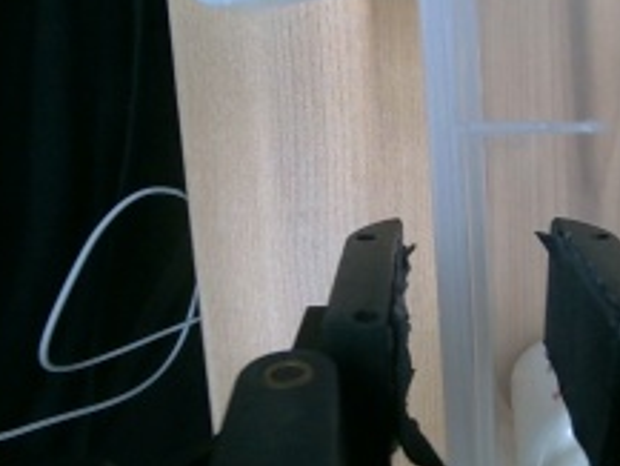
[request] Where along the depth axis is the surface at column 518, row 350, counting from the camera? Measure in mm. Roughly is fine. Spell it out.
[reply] one hundred seventy-eight millimetres
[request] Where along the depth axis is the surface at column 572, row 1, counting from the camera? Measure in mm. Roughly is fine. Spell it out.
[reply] one hundred sixty millimetres
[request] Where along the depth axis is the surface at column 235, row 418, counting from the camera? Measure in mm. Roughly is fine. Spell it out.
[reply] sixty-three millimetres
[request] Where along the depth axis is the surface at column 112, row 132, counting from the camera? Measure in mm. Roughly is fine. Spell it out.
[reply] two hundred twenty-eight millimetres
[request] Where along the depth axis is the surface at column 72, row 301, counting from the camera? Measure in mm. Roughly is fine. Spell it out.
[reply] two hundred thirty-six millimetres
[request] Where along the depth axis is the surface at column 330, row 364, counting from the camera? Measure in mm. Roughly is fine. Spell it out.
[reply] seventy millimetres
